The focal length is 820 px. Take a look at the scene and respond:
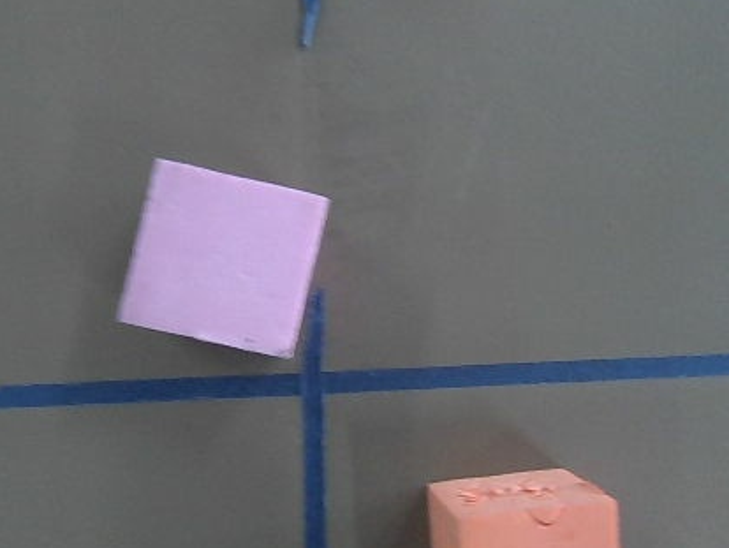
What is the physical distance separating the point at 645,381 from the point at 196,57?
24.5cm

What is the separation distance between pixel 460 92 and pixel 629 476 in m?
0.190

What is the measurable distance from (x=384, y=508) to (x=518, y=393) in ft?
0.258

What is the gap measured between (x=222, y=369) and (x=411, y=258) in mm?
96

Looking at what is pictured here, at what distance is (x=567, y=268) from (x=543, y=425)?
0.071 m

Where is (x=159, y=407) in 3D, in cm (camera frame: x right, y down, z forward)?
(-8.8, 5.7, 34.7)

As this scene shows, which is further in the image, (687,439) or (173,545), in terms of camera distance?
(687,439)

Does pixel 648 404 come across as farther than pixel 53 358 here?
Yes

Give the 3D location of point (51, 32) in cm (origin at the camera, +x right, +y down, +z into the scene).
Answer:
(-13.0, -10.1, 34.6)

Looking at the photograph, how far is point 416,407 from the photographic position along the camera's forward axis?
0.361 metres

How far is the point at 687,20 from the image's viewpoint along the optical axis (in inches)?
15.01

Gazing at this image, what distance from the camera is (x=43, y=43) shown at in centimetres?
34.5

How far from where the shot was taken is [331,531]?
1.162 feet

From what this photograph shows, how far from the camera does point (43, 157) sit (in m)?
0.344

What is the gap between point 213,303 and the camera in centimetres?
29.1

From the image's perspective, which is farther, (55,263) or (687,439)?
(687,439)

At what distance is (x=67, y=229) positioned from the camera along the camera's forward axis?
34.4cm

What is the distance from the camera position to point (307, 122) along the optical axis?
358mm

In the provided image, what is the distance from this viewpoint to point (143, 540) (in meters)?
0.344

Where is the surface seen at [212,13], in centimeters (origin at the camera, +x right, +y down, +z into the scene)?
(-6.5, -11.1, 35.5)
